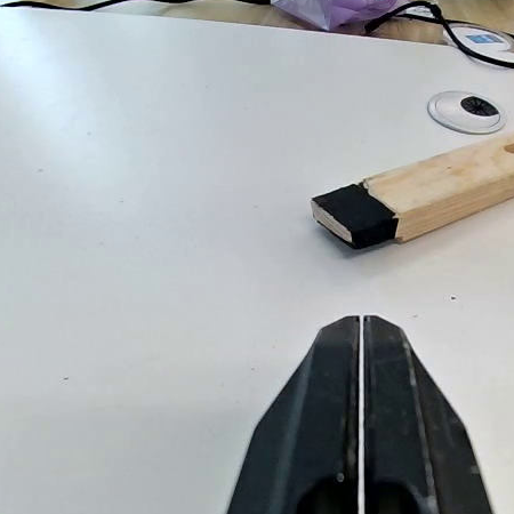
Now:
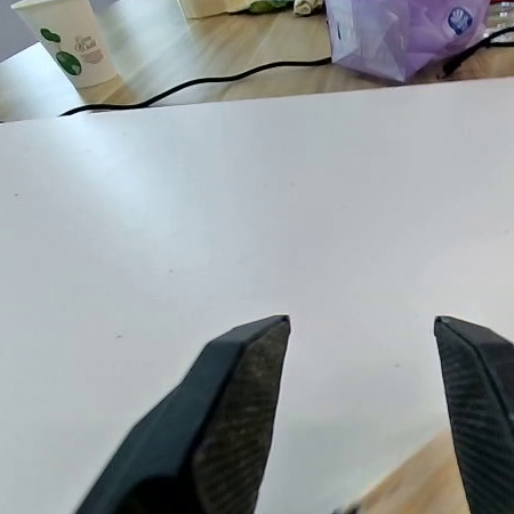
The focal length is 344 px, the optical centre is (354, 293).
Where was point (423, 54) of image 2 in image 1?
[346, 9]
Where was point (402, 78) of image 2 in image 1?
[327, 27]
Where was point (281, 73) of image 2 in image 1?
[221, 4]
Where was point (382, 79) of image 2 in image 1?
[311, 25]
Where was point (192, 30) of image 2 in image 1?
out of view
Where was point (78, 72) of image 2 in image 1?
out of view
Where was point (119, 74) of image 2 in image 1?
out of view
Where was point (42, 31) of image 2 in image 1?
out of view
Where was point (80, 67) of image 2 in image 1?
out of view
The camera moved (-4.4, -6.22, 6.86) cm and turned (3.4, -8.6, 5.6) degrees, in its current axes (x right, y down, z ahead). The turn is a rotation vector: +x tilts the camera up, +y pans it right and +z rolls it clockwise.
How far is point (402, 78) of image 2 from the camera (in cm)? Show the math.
Match in image 1: (327, 27)
Lens distortion: small
With the camera's turn undone = (327, 27) rotated by (-3.4, 8.6, -5.6) degrees = (355, 61)
Parallax in x = 355 − 402 = -47 px
Pixels from centre = 355 − 354 = 1 px
Depth = (focal length × move right − pixels from centre × move ahead) / parallax = (344 × (-4.4) − 1 × 6.86) / (-47) = (-1513.6 − 6.86) / (-47) = -1520.46 / (-47) = 32.4 cm
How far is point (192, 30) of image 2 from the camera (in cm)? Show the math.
Match in image 1: out of view, so can't triangulate
Estimated depth ≈ 55.7 cm
